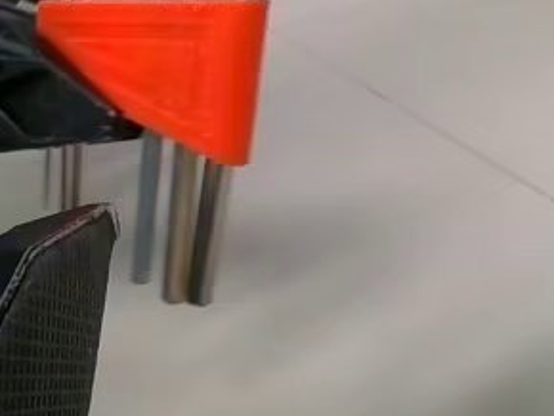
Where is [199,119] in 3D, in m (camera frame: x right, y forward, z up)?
(-0.012, 0.121, 0.014)

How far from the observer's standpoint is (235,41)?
11.7 centimetres

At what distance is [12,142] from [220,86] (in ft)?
0.14

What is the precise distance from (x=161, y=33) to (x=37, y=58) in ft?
0.08

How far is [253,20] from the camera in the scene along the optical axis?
0.12m

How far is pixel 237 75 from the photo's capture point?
0.12 metres

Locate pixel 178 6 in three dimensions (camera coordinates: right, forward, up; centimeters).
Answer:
(-1.5, 11.6, 3.1)

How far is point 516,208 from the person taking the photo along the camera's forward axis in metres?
0.31

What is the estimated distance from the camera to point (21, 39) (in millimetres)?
132

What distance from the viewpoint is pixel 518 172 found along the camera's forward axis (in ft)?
1.09

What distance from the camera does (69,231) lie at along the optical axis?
0.09 metres

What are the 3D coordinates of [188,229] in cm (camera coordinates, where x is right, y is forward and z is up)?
(-1.6, 13.5, -0.4)

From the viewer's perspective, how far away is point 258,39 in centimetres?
11.9

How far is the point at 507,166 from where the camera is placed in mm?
337

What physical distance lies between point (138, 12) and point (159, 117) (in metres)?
0.02
